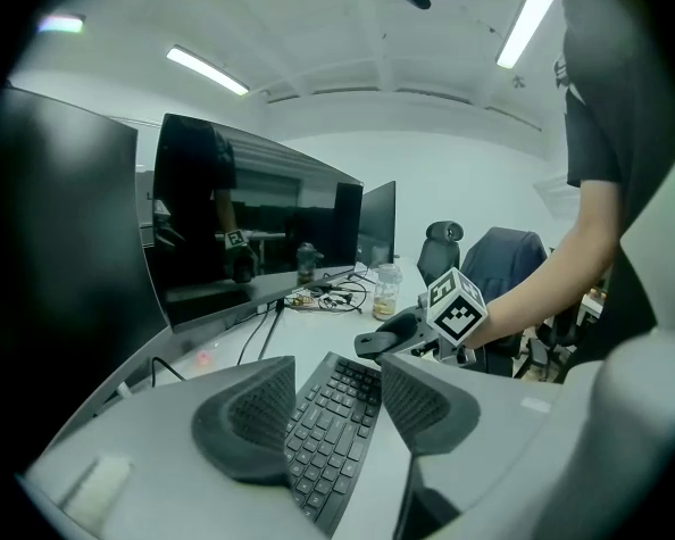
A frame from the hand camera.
Input: Is the spot at pixel [415, 204] in excess of 1 meter from the lens? Answer yes or no.
Output: Yes
Input: Distance from camera: which is greater, the spot at pixel [377, 179] or the keyboard @ [332, 431]?
Output: The spot at pixel [377, 179] lies farther out.
Input: How far do you reckon the spot at pixel [377, 179] is from the keyboard @ [332, 431]? Round it.
Output: approx 2.9 meters
Input: Which one is closer to the lens, the spot at pixel [210, 331] or the spot at pixel [458, 282], in this image?
Output: The spot at pixel [458, 282] is closest.
